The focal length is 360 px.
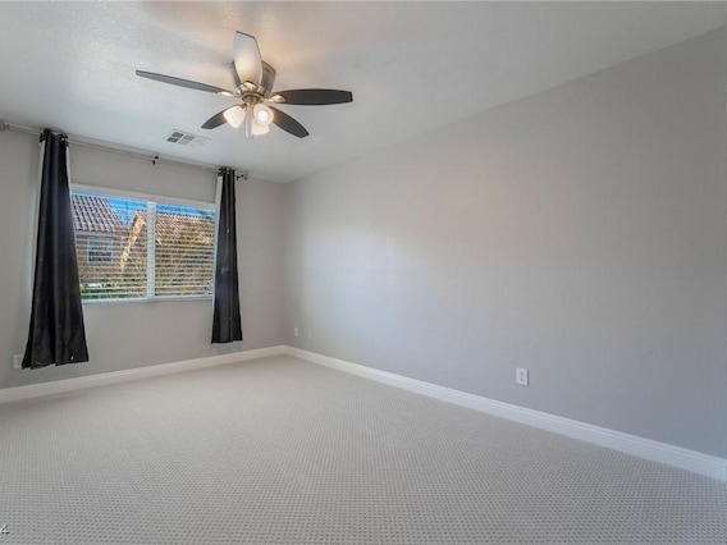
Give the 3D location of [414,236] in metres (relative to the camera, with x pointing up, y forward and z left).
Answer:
(0.36, 3.58, -0.49)

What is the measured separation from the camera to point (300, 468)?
2.08 metres

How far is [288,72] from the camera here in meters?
2.41

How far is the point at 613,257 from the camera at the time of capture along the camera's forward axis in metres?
2.45

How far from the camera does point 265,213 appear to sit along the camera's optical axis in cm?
501

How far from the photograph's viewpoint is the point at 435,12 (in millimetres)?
1917

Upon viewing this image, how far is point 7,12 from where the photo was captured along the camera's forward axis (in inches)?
70.6

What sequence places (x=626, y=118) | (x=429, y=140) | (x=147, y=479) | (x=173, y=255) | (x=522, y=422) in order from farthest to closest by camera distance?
(x=173, y=255), (x=429, y=140), (x=522, y=422), (x=626, y=118), (x=147, y=479)

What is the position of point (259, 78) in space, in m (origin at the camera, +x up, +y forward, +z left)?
(1.12, 2.05, 0.60)

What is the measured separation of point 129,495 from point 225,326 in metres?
2.70

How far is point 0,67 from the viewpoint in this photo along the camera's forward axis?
2243mm

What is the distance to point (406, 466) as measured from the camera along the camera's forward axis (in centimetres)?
215

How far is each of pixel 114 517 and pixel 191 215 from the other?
342cm

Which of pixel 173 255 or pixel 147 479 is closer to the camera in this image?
pixel 147 479

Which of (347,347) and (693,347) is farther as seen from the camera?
(347,347)

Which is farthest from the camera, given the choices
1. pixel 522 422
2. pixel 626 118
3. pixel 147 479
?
pixel 522 422

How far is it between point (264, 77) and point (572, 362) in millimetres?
2859

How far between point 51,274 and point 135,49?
2315 millimetres

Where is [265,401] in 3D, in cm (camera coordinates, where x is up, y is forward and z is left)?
(-116, 320, 89)

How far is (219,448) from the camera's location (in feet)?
7.60

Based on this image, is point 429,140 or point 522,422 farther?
point 429,140

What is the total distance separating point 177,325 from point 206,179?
1836 mm

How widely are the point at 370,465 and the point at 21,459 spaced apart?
2124 millimetres
